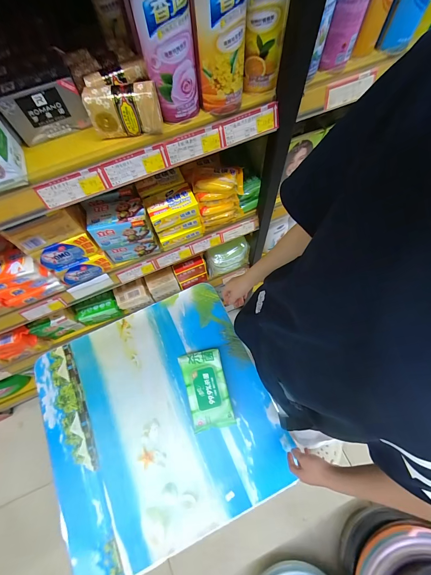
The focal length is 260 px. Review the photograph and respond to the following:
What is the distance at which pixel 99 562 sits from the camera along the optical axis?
24.16 inches

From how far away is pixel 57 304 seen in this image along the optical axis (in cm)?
60.9

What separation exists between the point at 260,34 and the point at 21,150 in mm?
347

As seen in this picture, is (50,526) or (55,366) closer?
(55,366)

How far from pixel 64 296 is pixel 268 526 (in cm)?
115.9

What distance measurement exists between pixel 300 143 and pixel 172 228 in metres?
0.31

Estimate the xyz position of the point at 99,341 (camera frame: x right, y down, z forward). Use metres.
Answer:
(-0.353, 0.164, 0.803)

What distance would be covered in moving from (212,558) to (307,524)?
15.36 inches

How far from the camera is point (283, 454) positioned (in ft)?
2.25

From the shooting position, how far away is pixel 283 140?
0.46 metres

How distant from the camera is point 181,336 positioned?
0.81 meters

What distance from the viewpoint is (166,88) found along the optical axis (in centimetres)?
33.5

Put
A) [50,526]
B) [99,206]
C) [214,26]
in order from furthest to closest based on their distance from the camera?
1. [50,526]
2. [99,206]
3. [214,26]

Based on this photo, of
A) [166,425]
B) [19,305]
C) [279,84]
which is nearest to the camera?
[279,84]

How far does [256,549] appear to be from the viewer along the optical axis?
1.02 meters

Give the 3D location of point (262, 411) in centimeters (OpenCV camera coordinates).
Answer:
(12.9, 34.0, 72.3)

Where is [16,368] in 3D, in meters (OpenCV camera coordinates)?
(-0.619, 0.252, 0.818)

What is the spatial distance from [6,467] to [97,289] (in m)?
1.08

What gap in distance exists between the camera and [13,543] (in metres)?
1.03

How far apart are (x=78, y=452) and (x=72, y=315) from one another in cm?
36.5

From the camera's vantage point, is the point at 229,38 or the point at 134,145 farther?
the point at 134,145

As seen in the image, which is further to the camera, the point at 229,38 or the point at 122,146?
the point at 122,146

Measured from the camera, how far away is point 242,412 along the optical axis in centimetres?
71.9
